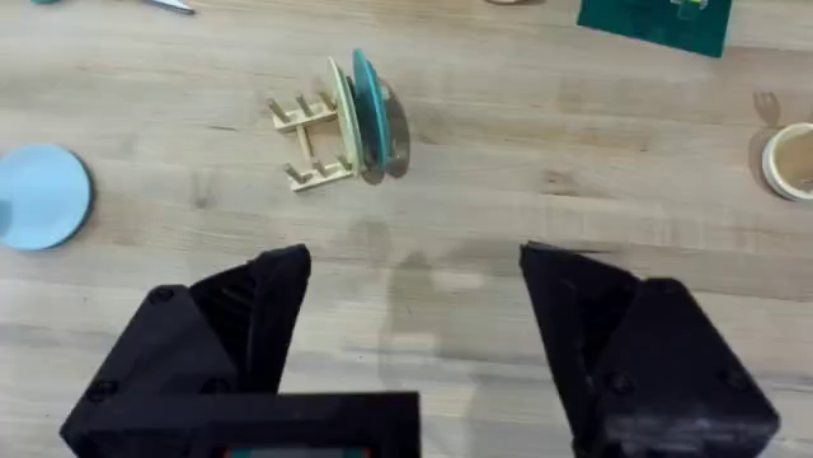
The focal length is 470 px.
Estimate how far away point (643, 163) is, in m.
0.500
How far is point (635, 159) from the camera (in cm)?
50.1
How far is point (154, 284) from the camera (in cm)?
49.1
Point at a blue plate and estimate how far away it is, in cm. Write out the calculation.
Position in the image: (41, 195)
Endpoints: (47, 144), (47, 248)
Span in pixels = 248 - 144 = 104 px
Physical span: about 11.3 cm
Distance from the camera = focal length * physical span / span in pixels = 470 * 11.3 / 104 = 51.1 cm
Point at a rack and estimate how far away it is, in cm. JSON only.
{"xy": [309, 140], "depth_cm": 50.6}
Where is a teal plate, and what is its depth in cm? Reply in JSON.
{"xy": [370, 108], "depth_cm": 40.2}
